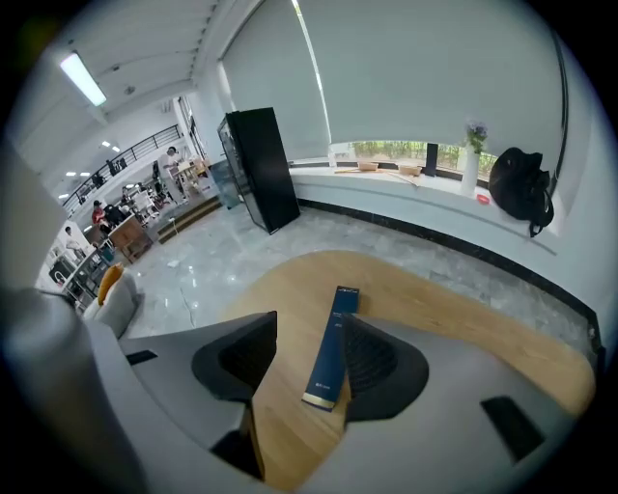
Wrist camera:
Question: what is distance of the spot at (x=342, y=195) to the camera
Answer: ~1.21 meters

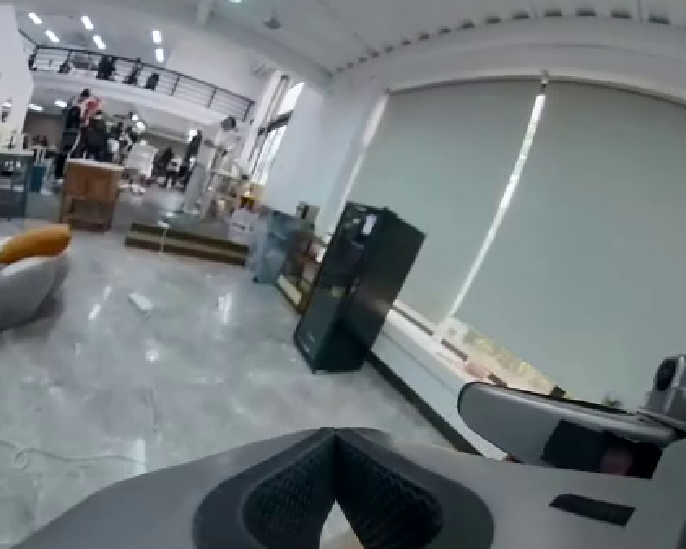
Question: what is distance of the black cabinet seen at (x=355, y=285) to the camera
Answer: ~1.35 meters

